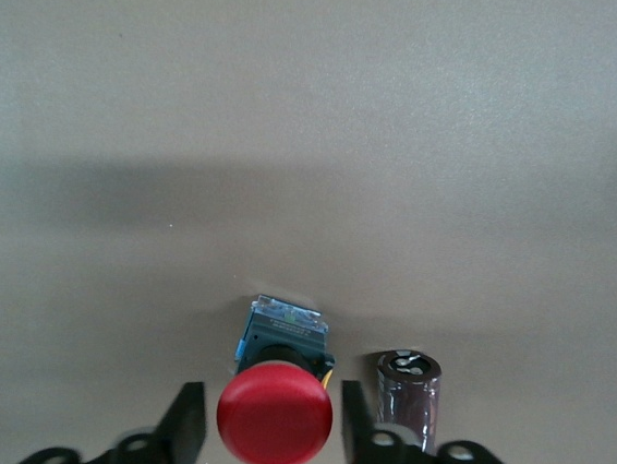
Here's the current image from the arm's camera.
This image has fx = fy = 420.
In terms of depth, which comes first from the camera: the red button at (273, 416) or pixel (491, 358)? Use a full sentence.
In the comparison between the red button at (273, 416) and pixel (491, 358), the closer to the camera is the red button at (273, 416).
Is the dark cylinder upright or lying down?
Upright
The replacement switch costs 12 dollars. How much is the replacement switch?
12 dollars
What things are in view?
A red push button, a dark shiny cylinder and black gripper fingers
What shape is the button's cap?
It is round, with a mushroom-like head.
